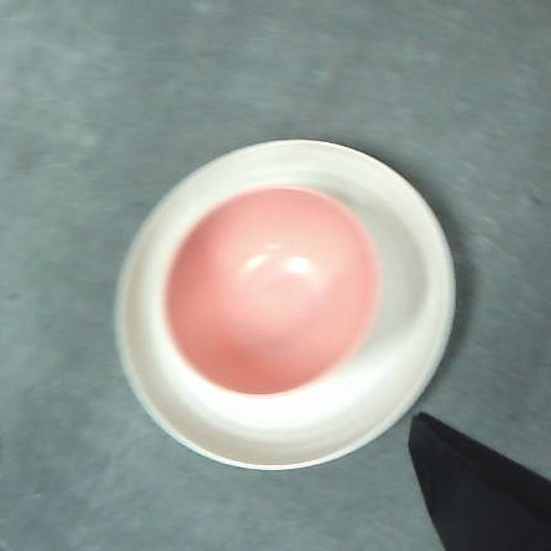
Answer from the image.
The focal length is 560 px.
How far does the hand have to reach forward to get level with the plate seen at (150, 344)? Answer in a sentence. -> In the pointing direction, the distance still to close between the jaws and the plate seen at (150, 344) is 22.9 cm.
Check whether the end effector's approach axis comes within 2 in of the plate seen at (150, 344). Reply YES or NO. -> NO
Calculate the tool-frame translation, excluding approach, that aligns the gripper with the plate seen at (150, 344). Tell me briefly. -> Shift 3.5 cm left and 9.0 cm down.
